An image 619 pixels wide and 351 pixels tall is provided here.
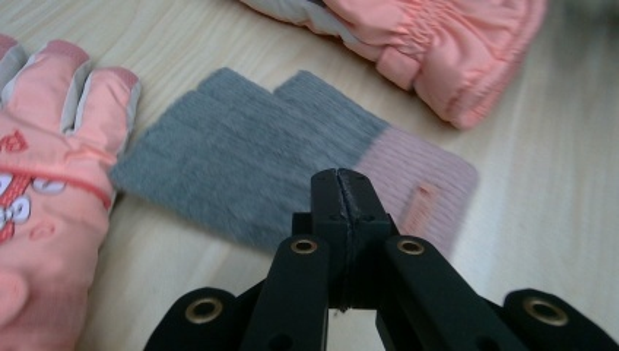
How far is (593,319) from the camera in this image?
14.3cm

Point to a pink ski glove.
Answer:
[44,182]

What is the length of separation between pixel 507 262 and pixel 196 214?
5.91 inches

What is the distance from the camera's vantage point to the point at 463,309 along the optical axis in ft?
0.173

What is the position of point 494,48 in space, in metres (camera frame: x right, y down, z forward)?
(0.091, -0.062, 0.154)

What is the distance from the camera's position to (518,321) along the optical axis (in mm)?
54

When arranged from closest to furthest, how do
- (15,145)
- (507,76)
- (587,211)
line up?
(15,145) → (587,211) → (507,76)

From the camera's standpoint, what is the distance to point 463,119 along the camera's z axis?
0.544 ft

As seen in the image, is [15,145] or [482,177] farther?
[482,177]

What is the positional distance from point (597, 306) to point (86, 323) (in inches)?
8.87

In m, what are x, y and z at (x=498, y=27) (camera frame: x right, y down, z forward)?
(0.094, -0.074, 0.157)

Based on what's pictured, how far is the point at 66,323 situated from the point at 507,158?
0.217 meters

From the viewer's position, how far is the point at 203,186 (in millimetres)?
153

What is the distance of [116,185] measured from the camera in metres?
0.143

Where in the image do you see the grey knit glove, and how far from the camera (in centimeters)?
(241,168), 15.9 centimeters

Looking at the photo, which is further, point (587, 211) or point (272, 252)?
point (587, 211)

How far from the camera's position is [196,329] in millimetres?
51

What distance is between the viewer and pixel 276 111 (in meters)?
0.177

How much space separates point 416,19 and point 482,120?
72mm
